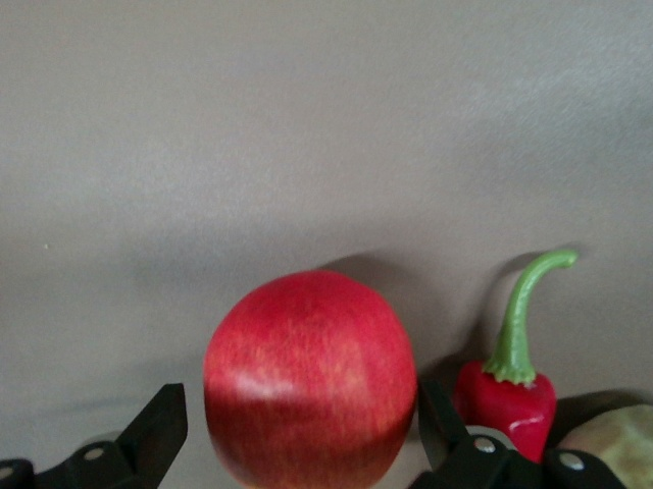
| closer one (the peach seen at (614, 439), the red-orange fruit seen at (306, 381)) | the red-orange fruit |
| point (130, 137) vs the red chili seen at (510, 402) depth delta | 43 millimeters |
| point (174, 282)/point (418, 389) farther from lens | point (174, 282) |
